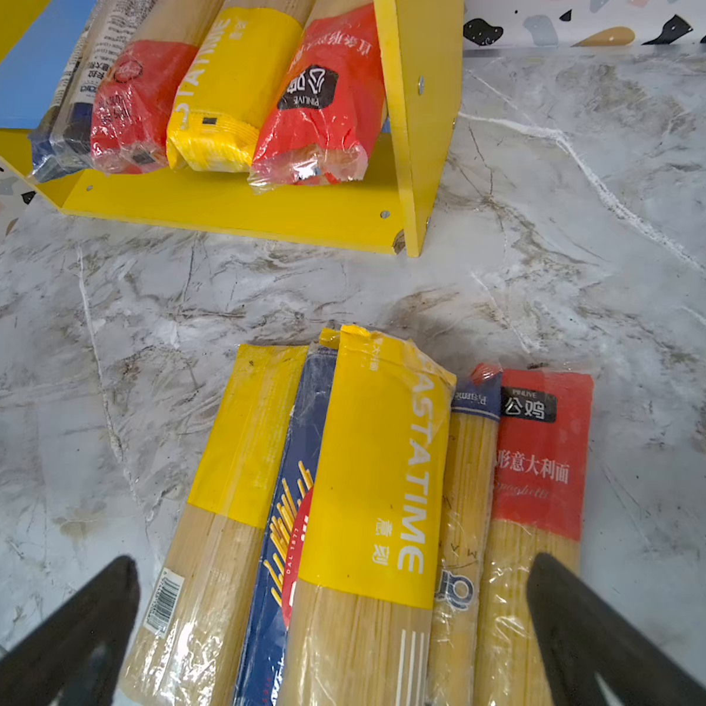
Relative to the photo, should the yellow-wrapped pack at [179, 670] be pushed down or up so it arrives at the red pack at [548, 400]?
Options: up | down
up
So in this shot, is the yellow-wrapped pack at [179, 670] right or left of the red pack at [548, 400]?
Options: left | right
left
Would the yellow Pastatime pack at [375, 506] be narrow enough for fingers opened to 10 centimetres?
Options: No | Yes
Yes
